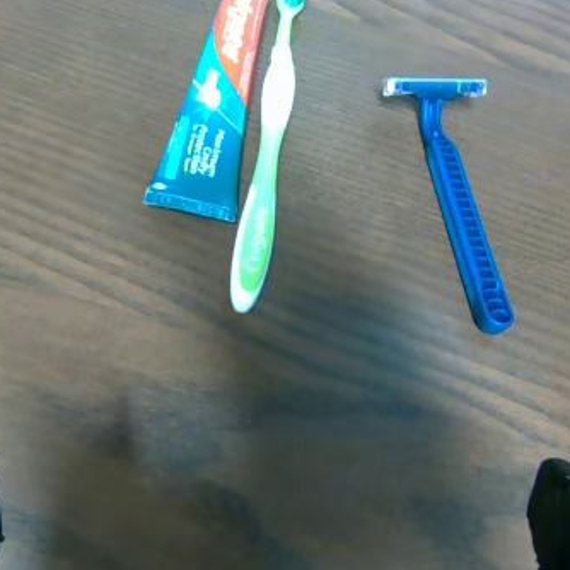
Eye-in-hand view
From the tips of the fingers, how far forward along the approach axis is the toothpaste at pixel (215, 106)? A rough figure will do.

16 centimeters

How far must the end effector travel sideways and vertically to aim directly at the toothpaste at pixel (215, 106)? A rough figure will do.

1 centimeter to the left / 4 centimeters up

